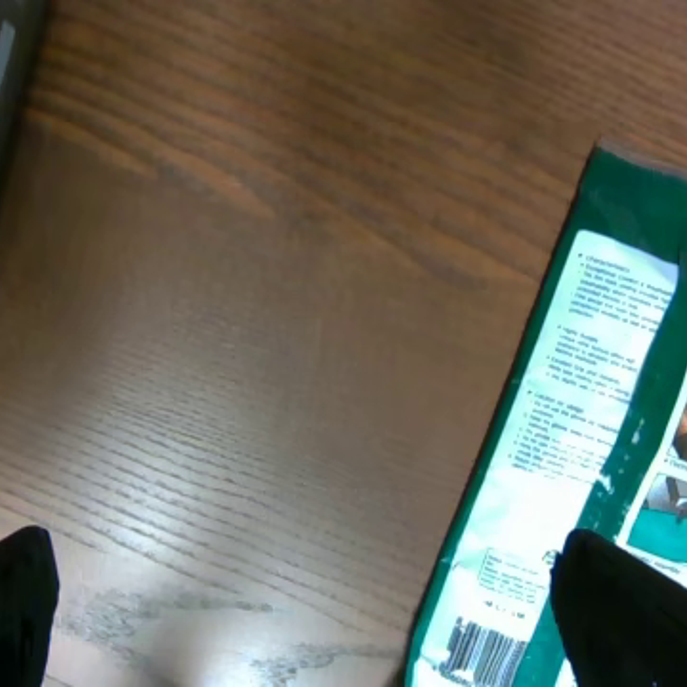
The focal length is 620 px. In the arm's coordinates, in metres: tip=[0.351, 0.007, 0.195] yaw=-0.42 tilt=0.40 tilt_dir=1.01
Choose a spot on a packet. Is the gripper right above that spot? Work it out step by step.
Packet: pixel (670, 331)
Going straight down, the gripper lands at: (272, 386)
Error right in the image ≈ 0.186 m
Error up in the image ≈ 0.029 m
Image right, in the arm's axes = (cos(yaw), sin(yaw)) = (cos(-0.42), sin(-0.42)) = (0.913, -0.408)
Image up, in the arm's axes = (-sin(yaw), cos(yaw)) = (0.408, 0.913)
Move = error right * image right + error up * image up = 0.186 * (0.913, -0.408) + 0.029 * (0.408, 0.913) = (0.182, -0.049) m
New position = tip + move = (0.351, 0.007) + (0.182, -0.049) = (0.533, -0.042) m
Length of the move = sqrt(0.182^2 + (-0.049)^2) = 0.188 m
Lined up (within 0.02 m)? 0.188 >= 0.02, so no
